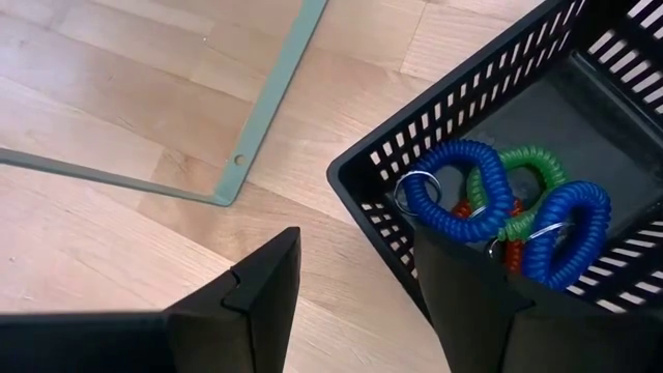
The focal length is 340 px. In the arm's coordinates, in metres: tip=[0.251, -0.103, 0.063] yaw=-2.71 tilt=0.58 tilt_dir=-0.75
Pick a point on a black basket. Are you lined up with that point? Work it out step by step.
Black basket: at (557, 88)
Going straight down, the gripper lands at: (372, 242)
Gap right in the image ≈ 0.093 m
Gap up in the image ≈ 0.079 m
Image right, in the arm's axes = (cos(yaw), sin(yaw)) = (cos(-2.71), sin(-2.71)) = (-0.908, -0.418)
Image up, in the arm's axes = (-sin(yaw), cos(yaw)) = (0.418, -0.908)
Move = gap right * image right + gap up * image up = 0.093 * (-0.908, -0.418) + 0.079 * (0.418, -0.908) = (-0.051, -0.111) m
Target = tip + move = (0.251, -0.103) + (-0.051, -0.111) = (0.200, -0.214) m
Length of the move = sqrt((-0.051)^2 + (-0.111)^2) = 0.122 m
Lined up (within 0.02 m)? 0.122 >= 0.02, so no
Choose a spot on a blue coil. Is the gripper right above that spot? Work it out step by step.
Blue coil: at (578, 195)
Going straight down, the gripper lands at: (372, 242)
Gap right in the image ≈ 0.087 m
Gap up in the image ≈ 0.021 m
Image right, in the arm's axes = (cos(yaw), sin(yaw)) = (cos(-2.71), sin(-2.71)) = (-0.908, -0.418)
Image up, in the arm's axes = (-sin(yaw), cos(yaw)) = (0.418, -0.908)
Move = gap right * image right + gap up * image up = 0.087 * (-0.908, -0.418) + 0.021 * (0.418, -0.908) = (-0.070, -0.055) m
Target = tip + move = (0.251, -0.103) + (-0.070, -0.055) = (0.181, -0.158) m
Length of the move = sqrt((-0.070)^2 + (-0.055)^2) = 0.089 m
Lined up (within 0.02 m)? 0.089 >= 0.02, so no
